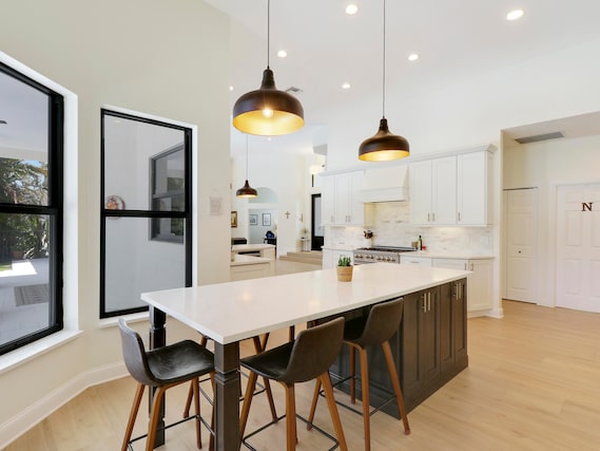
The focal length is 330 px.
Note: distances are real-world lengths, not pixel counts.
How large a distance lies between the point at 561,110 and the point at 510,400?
3.69 m

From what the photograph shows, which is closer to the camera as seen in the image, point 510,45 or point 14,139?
point 14,139

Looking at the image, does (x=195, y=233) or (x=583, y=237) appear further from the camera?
(x=583, y=237)

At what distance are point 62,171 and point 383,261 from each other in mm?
4476

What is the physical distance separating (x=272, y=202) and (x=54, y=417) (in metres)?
11.5

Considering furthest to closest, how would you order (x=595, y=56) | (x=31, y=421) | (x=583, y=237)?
(x=583, y=237) > (x=595, y=56) > (x=31, y=421)

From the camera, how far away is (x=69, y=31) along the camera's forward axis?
2.45 m

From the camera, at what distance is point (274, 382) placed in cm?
286

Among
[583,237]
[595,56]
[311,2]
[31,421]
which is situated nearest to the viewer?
[31,421]

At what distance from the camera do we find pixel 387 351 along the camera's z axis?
7.23 feet

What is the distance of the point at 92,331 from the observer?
8.97ft

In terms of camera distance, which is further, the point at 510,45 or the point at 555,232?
the point at 555,232

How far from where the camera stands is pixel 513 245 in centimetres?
584

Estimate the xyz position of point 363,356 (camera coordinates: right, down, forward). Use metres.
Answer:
(0.38, 0.79, 2.03)

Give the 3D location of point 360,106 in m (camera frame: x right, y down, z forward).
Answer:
(1.13, -2.24, 6.29)

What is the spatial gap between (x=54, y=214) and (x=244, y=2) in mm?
2669

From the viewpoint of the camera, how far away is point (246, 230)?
507 inches

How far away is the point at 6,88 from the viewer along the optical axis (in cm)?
220

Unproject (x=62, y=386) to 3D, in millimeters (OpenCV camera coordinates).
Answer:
(-1776, 1200, 2473)

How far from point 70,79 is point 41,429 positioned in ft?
8.04

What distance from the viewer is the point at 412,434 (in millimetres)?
2169

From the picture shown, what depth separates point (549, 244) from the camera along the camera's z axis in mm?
5457

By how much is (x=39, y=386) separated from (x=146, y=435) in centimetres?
96
